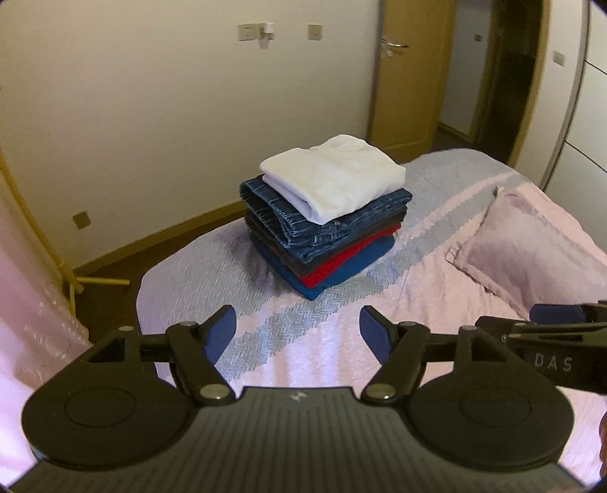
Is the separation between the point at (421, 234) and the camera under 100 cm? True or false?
true
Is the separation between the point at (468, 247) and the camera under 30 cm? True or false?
false
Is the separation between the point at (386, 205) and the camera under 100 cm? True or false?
true
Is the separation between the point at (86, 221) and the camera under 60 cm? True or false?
false
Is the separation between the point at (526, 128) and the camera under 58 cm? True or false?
false
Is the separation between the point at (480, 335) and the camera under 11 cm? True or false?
true
